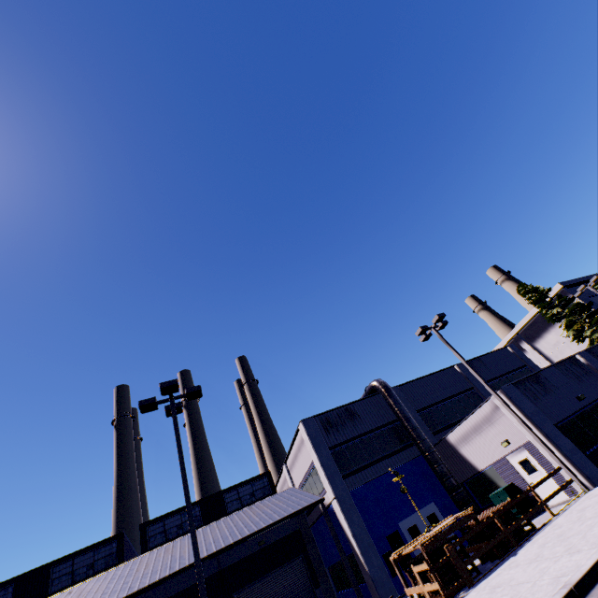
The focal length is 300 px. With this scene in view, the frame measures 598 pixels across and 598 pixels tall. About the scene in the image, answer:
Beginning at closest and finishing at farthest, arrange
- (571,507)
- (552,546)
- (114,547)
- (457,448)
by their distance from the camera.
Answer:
(552,546) → (571,507) → (457,448) → (114,547)

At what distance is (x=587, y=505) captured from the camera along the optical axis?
11.1 metres

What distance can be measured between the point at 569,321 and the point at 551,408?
17184mm

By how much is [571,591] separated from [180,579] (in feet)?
73.4

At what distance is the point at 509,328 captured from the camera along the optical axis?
56.3 m

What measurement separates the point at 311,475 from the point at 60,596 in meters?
16.1

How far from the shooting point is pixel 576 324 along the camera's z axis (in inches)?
1091

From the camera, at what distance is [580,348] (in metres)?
42.1

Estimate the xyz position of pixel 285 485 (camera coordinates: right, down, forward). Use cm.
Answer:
(-125, 1725, 2767)

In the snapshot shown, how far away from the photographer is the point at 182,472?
10.6 meters

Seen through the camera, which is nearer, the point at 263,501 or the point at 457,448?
the point at 457,448

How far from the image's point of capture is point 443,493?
1933 centimetres

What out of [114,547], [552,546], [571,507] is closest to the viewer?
[552,546]

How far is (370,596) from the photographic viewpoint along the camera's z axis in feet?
53.3

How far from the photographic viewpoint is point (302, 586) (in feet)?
67.2

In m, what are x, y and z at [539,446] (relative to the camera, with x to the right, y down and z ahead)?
(11.79, 7.21, 14.66)

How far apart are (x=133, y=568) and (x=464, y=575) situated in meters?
18.7

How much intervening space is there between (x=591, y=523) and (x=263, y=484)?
78.4 ft

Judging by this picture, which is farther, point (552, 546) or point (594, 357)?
point (594, 357)

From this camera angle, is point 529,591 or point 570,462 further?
point 570,462

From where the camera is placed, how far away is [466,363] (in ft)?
56.2

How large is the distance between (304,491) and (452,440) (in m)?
11.3

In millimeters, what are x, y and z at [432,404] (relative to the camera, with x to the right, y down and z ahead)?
(10820, 8542, 24297)
